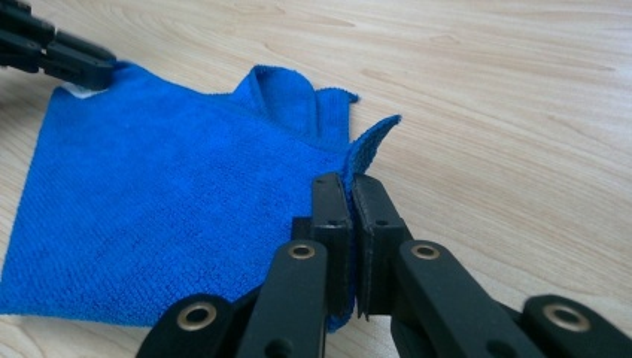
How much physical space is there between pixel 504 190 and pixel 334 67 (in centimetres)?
14.0

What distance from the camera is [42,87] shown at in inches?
10.80

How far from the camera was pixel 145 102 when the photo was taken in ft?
0.767

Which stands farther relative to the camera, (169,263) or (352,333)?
(169,263)

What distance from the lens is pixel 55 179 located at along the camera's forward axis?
19.6cm

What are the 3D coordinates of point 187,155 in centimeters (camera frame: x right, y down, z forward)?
(-7.8, -1.4, 19.8)

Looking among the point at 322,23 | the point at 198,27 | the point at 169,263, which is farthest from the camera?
the point at 198,27

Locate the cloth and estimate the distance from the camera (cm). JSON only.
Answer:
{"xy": [170, 202], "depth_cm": 17.9}

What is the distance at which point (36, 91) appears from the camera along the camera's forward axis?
27.1 centimetres

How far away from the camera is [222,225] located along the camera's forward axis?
0.167 meters

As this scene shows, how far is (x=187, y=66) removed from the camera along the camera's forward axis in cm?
26.4

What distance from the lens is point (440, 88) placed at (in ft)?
0.684

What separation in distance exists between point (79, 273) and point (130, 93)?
0.146m

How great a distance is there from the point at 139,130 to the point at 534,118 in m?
0.246

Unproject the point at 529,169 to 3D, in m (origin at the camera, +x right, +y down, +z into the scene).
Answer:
(0.110, -0.005, 0.164)

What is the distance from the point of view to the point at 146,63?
27.5 cm

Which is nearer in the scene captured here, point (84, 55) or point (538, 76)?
point (538, 76)

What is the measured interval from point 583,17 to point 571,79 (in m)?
0.077
